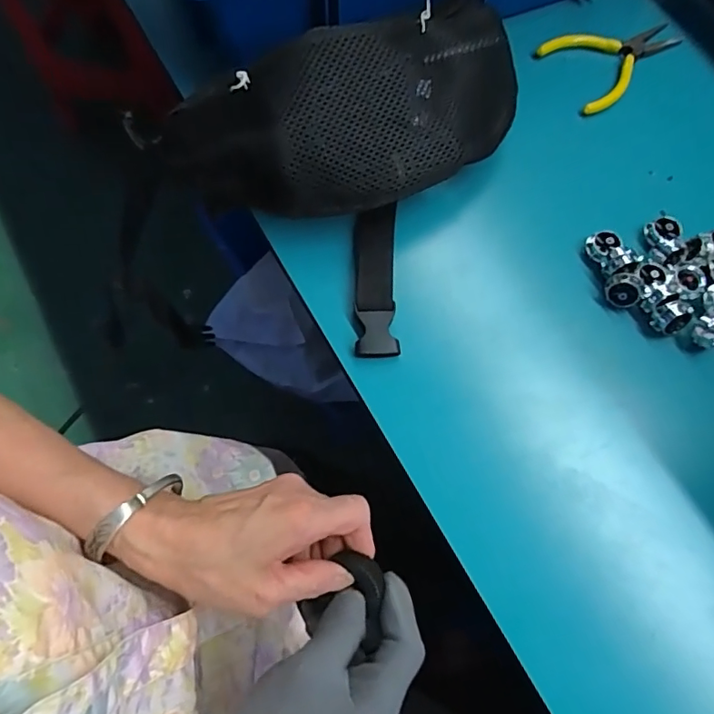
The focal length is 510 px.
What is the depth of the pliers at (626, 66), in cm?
44.0
